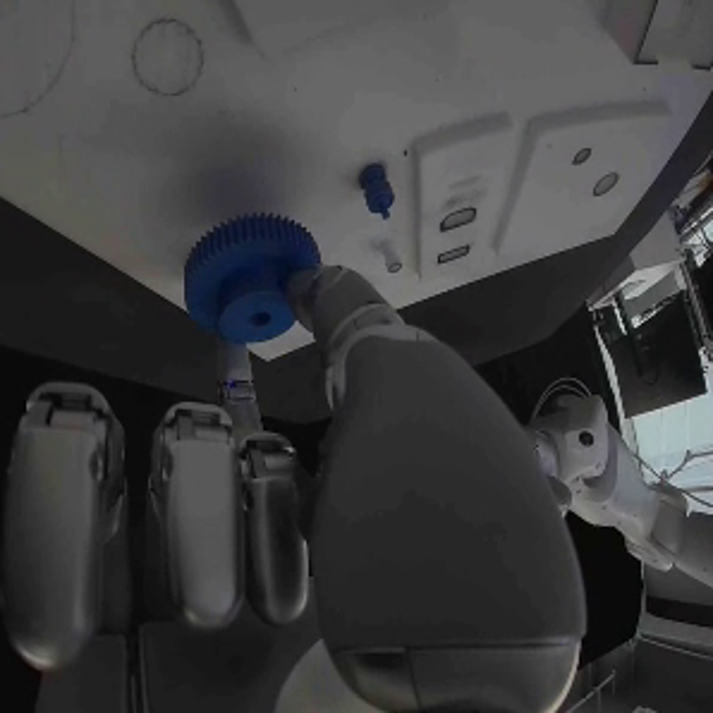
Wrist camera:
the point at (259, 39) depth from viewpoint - 0.074 m
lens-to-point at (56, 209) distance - 0.093 m
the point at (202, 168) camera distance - 0.117 m
